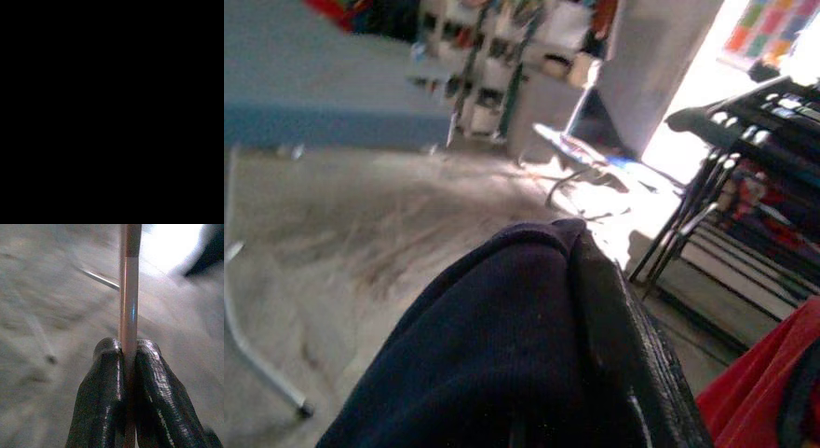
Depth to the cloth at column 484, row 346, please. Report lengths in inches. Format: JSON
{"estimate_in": 2.4}

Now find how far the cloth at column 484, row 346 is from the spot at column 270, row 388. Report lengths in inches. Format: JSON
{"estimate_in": 38.4}

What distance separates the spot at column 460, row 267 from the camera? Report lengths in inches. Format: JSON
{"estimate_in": 3.4}

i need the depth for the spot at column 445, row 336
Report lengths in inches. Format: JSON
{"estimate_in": 2.6}

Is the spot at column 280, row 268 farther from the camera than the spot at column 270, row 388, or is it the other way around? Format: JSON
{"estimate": "spot at column 280, row 268"}

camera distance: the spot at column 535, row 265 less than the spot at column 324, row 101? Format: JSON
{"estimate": true}

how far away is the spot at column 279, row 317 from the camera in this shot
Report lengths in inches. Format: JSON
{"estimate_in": 36.9}

